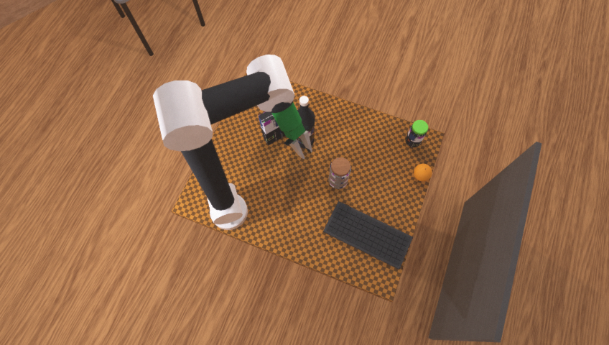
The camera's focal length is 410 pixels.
Prompt: How far would I have to move to get from the keyboard @ (368, 235) to the box @ (270, 128) in a straight line?
1: 9 ft 2: 3 ft 3: 5 ft 4: 2 ft
Response: 4

Prompt: Which is closer to where the photo was taken from, the jar @ (339, 172) or point (211, 323)?
1: the jar @ (339, 172) 2: point (211, 323)
Response: 1

Prompt: dist the jar @ (339, 172) to point (600, 174)?
1: 6 ft 2: 1 ft 3: 2 ft 4: 3 ft
Response: 1

